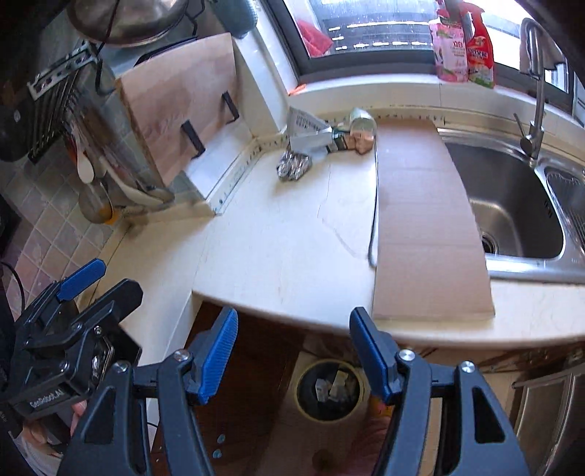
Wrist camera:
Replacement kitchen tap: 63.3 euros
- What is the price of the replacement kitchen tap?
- The replacement kitchen tap costs 63.3 euros.
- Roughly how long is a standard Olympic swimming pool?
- 50 metres
- Tell me how far into the scene the round trash bin seen at (x=331, y=389) sits, measured from the camera. No need to be exact.
- 81 centimetres
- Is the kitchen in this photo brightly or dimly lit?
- Brightly lit
- Is point (x=264, y=289) nearer to the camera than the spot seen at (x=363, y=122), or the other way round?
- point (x=264, y=289)
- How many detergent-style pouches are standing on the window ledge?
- There are two pouches on the window ledge.
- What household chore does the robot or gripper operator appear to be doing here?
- Tidying a kitchen counter
- Would the spot seen at (x=306, y=123) be farther from the viewpoint than the cardboard sheet seen at (x=421, y=227)? Write 1 for yes and 0 for no.
- 1
